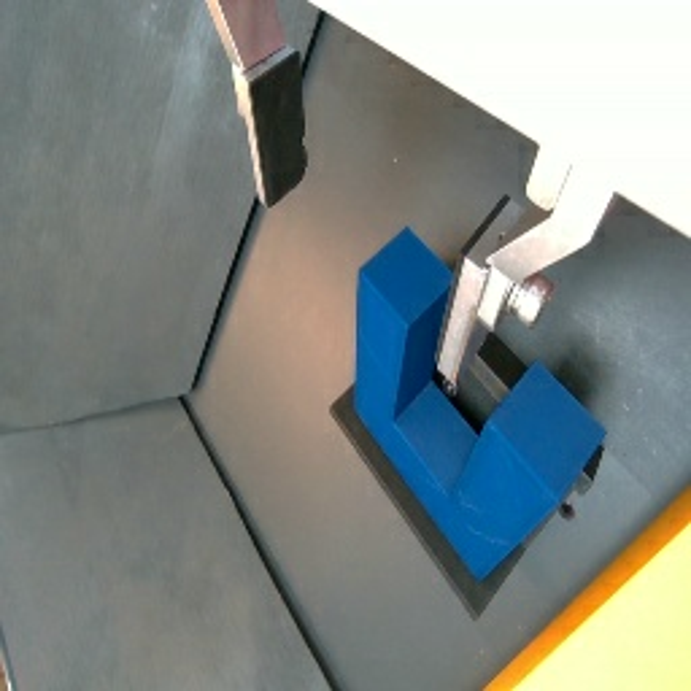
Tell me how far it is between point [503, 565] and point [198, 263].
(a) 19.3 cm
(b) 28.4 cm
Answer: b
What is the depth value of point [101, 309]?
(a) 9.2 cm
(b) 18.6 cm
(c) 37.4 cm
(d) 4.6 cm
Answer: c
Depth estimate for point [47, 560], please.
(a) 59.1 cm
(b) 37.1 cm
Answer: b
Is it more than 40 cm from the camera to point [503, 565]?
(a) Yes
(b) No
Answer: b
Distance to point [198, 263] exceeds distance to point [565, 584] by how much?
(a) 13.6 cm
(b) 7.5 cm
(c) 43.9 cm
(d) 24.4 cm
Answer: a
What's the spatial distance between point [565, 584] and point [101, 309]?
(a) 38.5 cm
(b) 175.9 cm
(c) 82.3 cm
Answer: a
